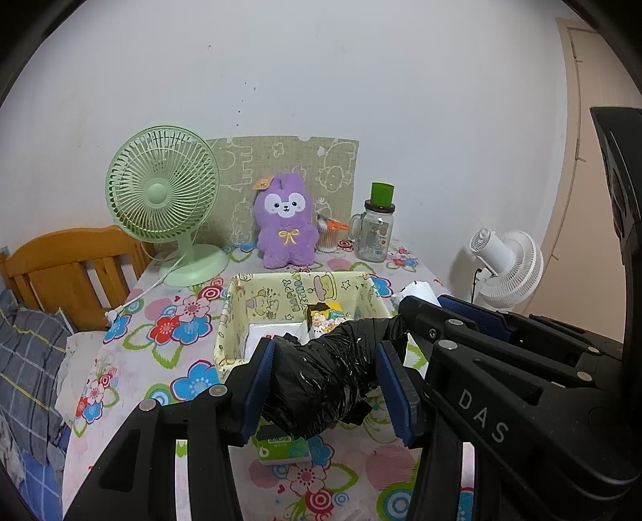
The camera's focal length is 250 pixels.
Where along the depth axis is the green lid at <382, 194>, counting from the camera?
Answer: Approx. 51.2cm
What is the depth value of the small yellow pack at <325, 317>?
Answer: Approx. 33.1cm
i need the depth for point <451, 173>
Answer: Approx. 64.9cm
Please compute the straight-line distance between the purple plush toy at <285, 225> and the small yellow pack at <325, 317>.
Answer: Approx. 26.2cm
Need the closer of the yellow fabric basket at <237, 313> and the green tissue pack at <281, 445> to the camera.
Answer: The green tissue pack
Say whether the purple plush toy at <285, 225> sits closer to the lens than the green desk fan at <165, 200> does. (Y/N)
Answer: N
